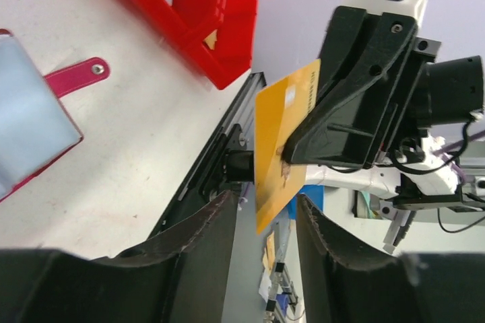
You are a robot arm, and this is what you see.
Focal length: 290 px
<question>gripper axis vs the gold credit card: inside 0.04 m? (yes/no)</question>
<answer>yes</answer>
